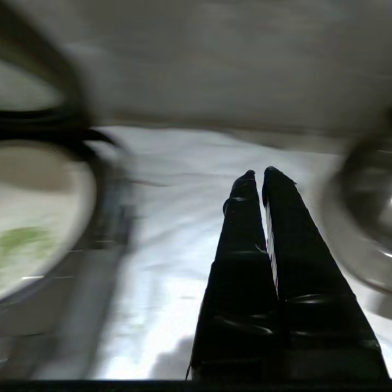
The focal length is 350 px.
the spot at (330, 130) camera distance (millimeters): 652
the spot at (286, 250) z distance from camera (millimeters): 90
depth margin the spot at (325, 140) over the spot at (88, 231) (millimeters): 260
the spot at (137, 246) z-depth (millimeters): 544
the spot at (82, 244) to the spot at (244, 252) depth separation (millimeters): 297
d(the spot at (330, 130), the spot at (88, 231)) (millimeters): 482
